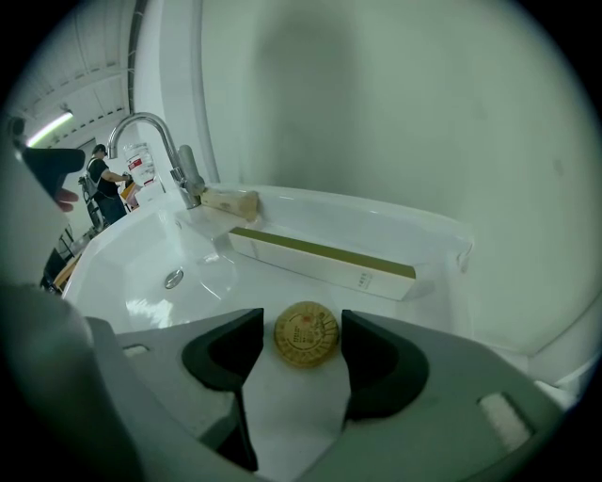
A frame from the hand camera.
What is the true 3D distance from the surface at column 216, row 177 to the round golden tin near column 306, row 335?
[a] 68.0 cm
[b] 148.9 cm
a
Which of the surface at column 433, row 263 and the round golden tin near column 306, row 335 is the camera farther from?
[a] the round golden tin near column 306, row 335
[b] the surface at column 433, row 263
b
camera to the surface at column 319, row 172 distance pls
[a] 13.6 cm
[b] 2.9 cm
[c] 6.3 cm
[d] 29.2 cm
d
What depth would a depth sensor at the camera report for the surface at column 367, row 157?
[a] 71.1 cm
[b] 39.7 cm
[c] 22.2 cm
c
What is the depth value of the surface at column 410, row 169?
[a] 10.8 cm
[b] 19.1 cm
b
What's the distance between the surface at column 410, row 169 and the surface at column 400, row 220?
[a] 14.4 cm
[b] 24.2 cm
a
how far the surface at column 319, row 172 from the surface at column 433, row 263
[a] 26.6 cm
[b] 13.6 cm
a
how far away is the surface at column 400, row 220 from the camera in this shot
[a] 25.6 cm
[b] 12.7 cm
b
